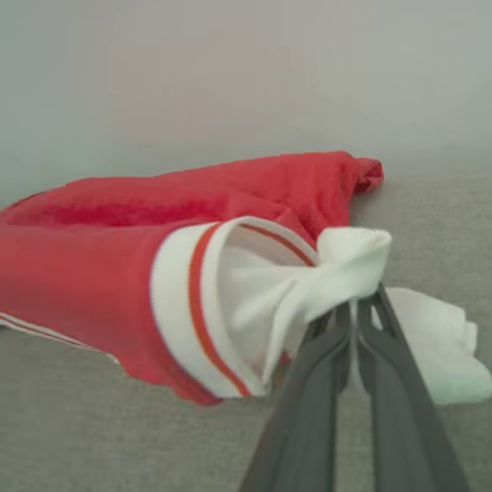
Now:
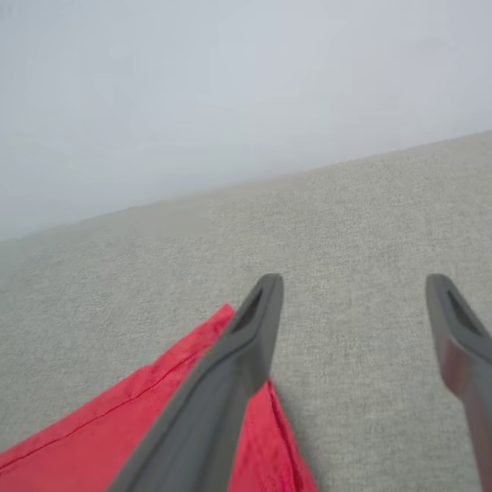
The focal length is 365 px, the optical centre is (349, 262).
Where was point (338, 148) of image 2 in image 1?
[400, 140]
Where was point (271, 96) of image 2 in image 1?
[294, 40]
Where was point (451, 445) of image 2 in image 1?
out of view
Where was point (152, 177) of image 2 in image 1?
[104, 153]
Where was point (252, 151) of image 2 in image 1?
[257, 131]
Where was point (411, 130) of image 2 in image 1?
out of view
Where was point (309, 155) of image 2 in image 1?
[351, 146]
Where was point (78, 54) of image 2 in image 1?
out of view
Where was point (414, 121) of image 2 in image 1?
out of view
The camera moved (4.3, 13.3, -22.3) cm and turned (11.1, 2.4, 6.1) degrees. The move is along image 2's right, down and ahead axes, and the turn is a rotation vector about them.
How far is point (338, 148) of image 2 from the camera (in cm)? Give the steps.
In image 1: (400, 140)
Lens distortion: small
With the camera's turn undone = (400, 140) rotated by (-11.1, -2.4, -6.1) degrees = (374, 211)
Disparity in y = 211 - 148 = 63 px
Pixels from centre = 211 - 262 = -51 px
Depth = (focal length * move down - pixels from centre * move ahead) / disparity = (365 * 13.3 - (-51) * (-22.3)) / 63 = (4854.5 - 1137.3) / 63 = 3717.2 / 63 = 59.0 cm
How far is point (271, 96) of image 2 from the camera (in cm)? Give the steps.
In image 1: (294, 40)
Lens distortion: small
With the camera's turn undone = (294, 40) rotated by (-11.1, -2.4, -6.1) degrees = (266, 133)
Disparity in y = 133 - 96 = 37 px
Pixels from centre = 133 - 262 = -129 px
Depth = (focal length * move down - pixels from centre * move ahead) / disparity = (365 * 13.3 - (-129) * (-22.3)) / 37 = (4854.5 - 2876.7) / 37 = 1977.8 / 37 = 53.5 cm
